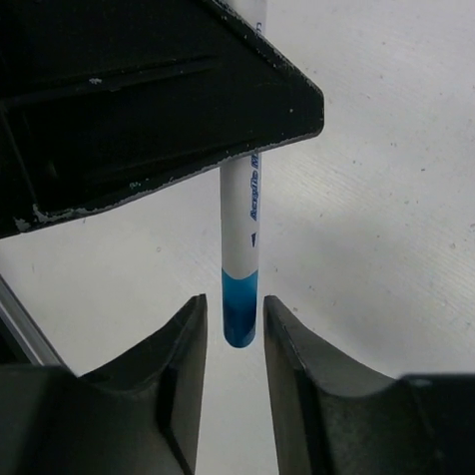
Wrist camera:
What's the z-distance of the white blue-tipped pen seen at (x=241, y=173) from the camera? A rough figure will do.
11 cm.
